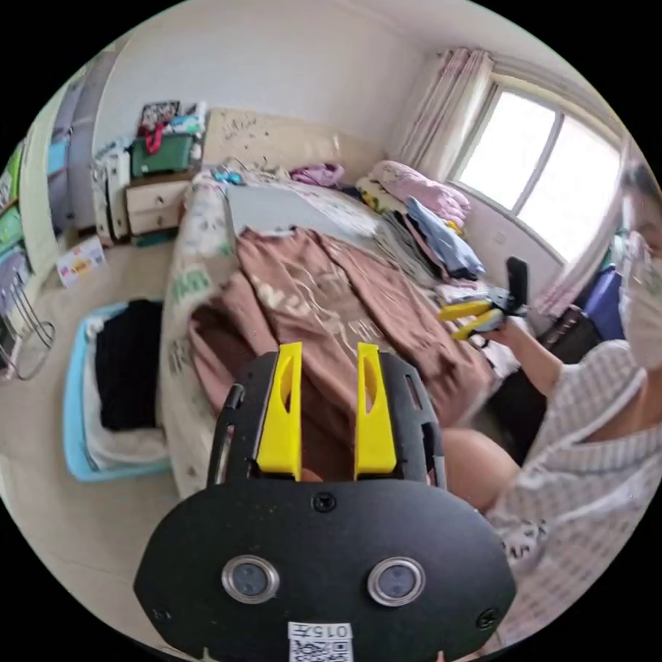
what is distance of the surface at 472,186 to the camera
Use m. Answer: About 1.700 meters.
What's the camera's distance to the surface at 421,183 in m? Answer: That's 1.355 meters.
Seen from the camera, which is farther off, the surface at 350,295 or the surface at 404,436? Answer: The farther one is the surface at 350,295.
